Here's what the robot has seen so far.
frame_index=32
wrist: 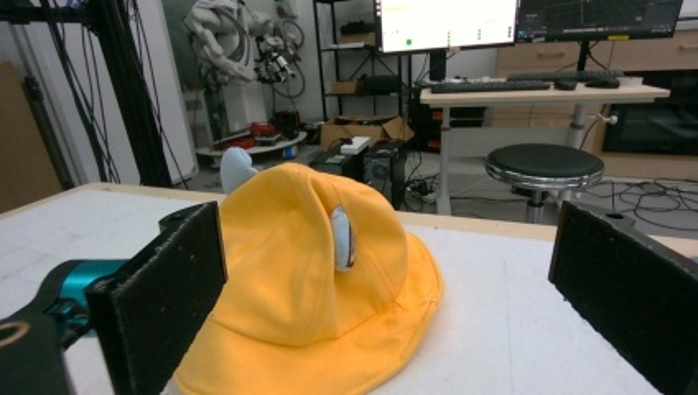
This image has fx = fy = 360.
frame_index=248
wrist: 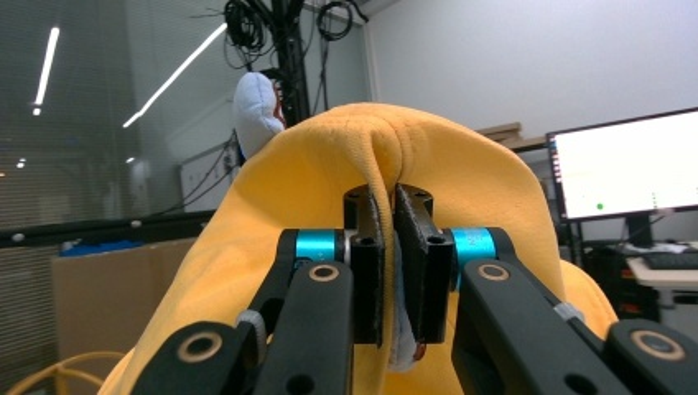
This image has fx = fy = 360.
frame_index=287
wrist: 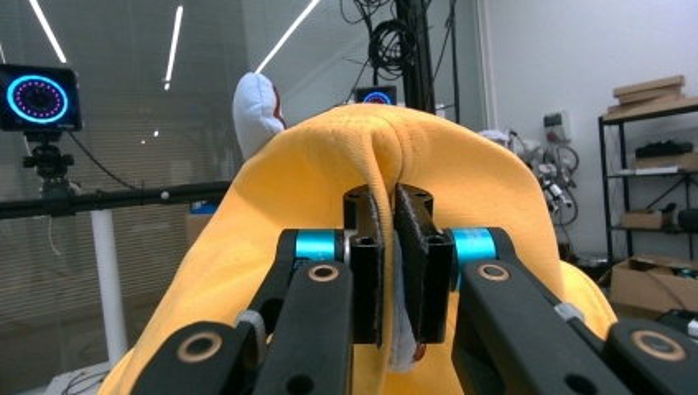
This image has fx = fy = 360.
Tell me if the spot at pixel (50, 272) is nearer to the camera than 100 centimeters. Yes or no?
No.
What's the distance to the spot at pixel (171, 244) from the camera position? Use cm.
219.4 centimeters.
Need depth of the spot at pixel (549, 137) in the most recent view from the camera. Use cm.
319.5 centimeters.
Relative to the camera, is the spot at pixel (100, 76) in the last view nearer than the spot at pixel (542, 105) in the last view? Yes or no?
Yes.
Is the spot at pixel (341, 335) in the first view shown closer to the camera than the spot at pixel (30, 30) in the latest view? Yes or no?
Yes.
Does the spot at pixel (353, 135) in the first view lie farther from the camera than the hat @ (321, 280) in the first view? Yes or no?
Yes.
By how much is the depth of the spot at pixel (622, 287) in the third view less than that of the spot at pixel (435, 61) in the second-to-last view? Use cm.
161.0 centimeters.
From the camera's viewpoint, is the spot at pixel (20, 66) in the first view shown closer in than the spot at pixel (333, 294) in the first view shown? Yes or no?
No.
